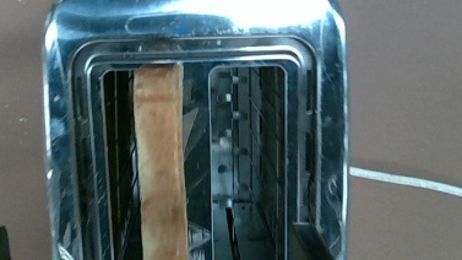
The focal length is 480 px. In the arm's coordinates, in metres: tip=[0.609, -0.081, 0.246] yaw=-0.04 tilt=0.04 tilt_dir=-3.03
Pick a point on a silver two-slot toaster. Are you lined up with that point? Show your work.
Silver two-slot toaster: at (248, 21)
Going straight down, the gripper lands at: (157, 198)
Gap right in the picture: about 0.041 m
Gap up in the picture: about 0.070 m
Picture right, in the arm's axes = (cos(yaw), sin(yaw)) = (cos(-0.04), sin(-0.04)) = (0.999, -0.040)
Picture up, in the arm's axes = (-sin(yaw), cos(yaw)) = (0.040, 0.999)
Move = gap right * picture right + gap up * picture up = 0.041 * (0.999, -0.040) + 0.070 * (0.040, 0.999) = (0.044, 0.068) m
Goal = tip + move = (0.609, -0.081) + (0.044, 0.068) = (0.653, -0.013) m
Length of the move = sqrt(0.044^2 + 0.068^2) = 0.081 m
Lined up (within 0.02 m)? 0.081 >= 0.02, so no
